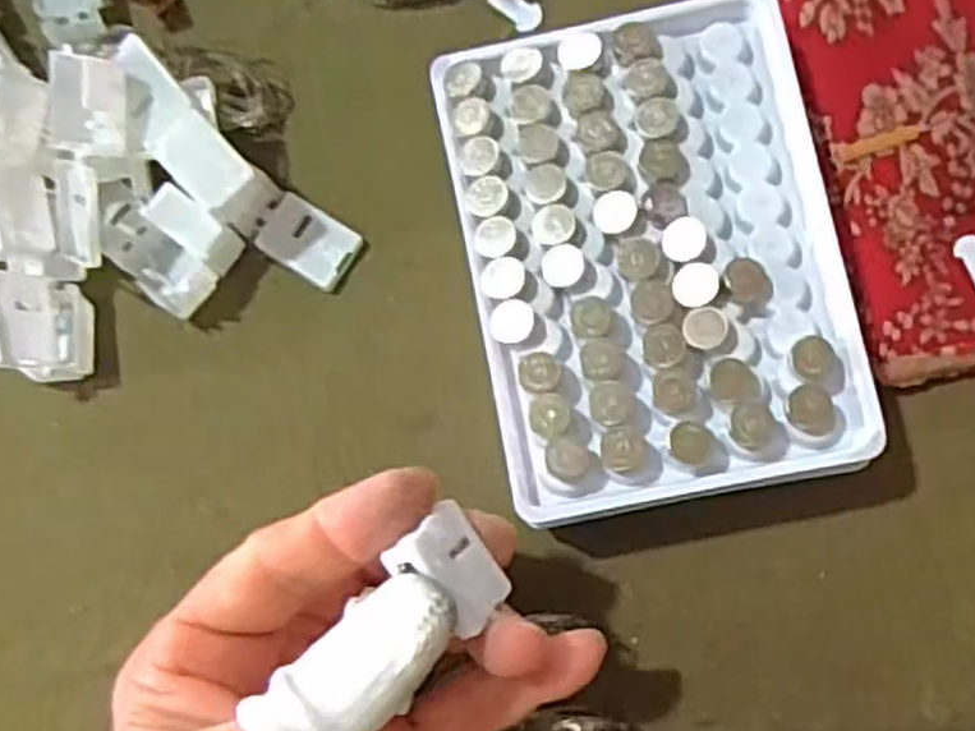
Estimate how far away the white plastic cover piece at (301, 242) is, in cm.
28.1
